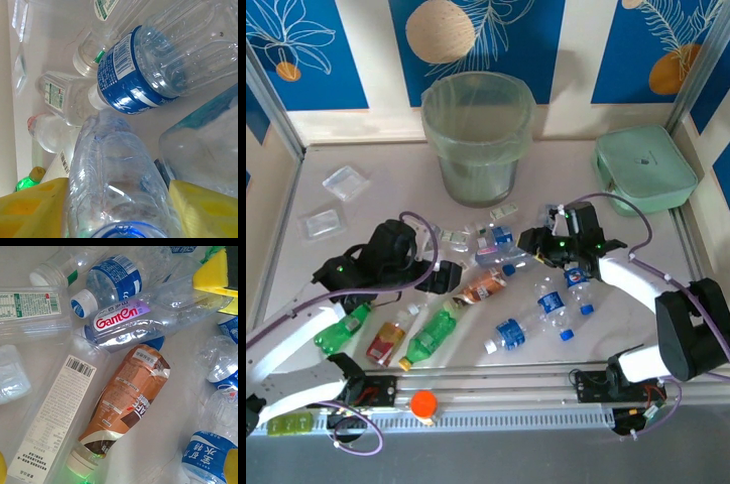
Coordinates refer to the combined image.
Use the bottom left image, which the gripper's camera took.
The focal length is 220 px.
- the brown-labelled plastic bottle near (x=124, y=399) separation from fingertips: 14.7 cm
